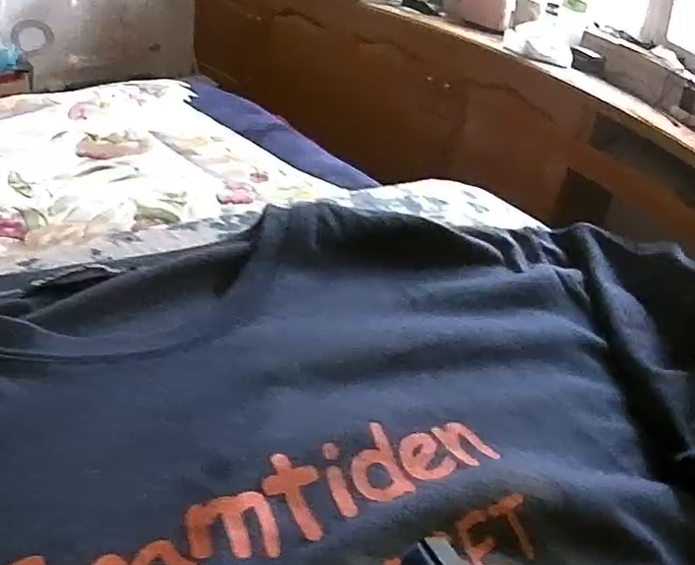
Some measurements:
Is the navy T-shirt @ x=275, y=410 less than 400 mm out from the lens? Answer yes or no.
Yes
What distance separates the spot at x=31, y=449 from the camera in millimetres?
About 177 mm from the camera.
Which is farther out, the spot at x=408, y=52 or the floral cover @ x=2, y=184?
The spot at x=408, y=52.
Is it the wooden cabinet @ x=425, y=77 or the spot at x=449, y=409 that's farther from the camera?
I think the wooden cabinet @ x=425, y=77.
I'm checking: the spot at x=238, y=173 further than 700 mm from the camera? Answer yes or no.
Yes
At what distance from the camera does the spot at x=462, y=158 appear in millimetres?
1520 mm.
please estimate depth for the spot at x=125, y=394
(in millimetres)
The camera is 212 mm from the spot at x=125, y=394.
